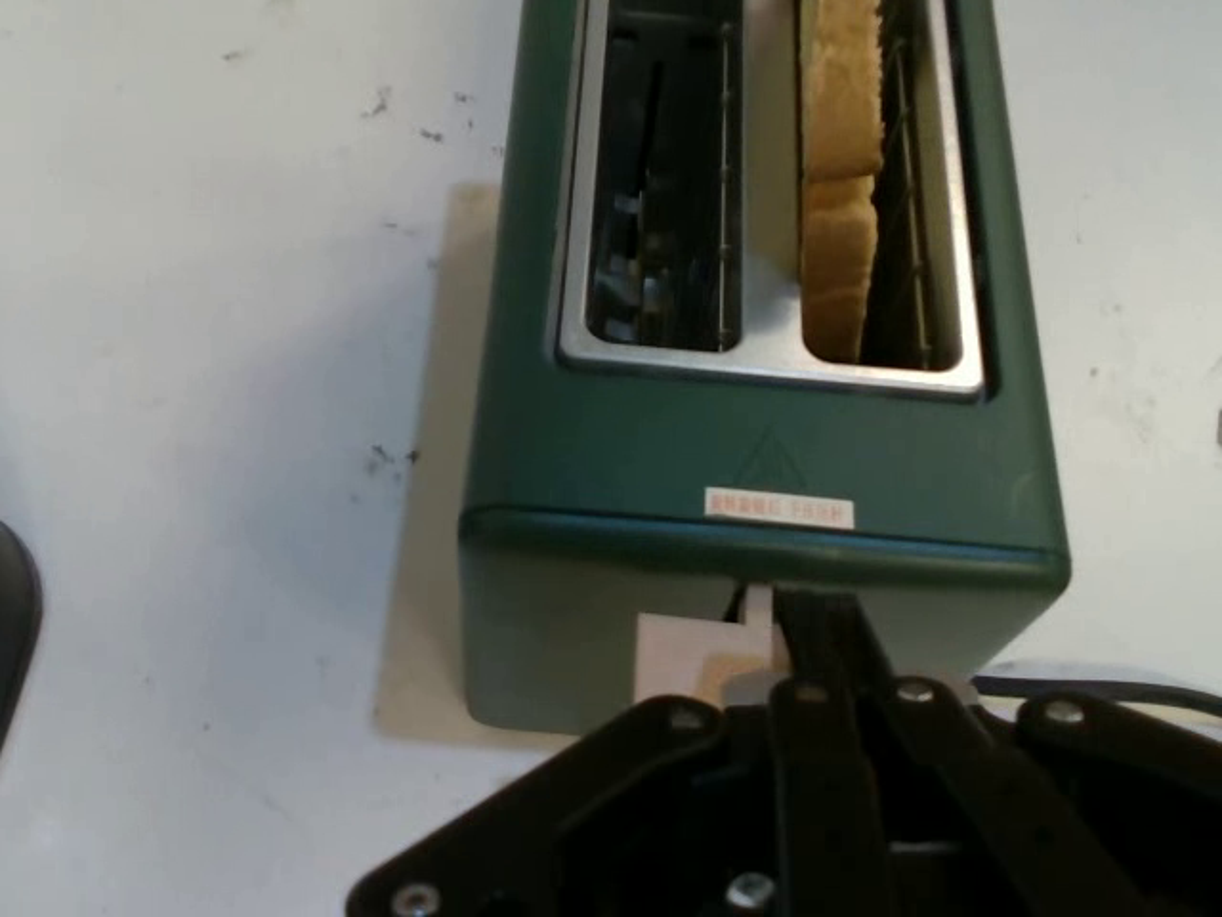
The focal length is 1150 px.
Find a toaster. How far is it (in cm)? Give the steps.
Position in the image: (673, 457)
Opposite edges: (481, 369), (1038, 348)
Span in pixels = sqrt((1038 - 481)^2 + (369 - 348)^2) = 557 px
Actual span ≈ 12.4 cm
Distance = focal length * actual span / span in pixels = 1150 * 12.4 / 557 = 25.6 cm
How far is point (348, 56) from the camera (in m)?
0.497
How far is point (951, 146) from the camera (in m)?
0.285
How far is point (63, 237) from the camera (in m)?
0.443
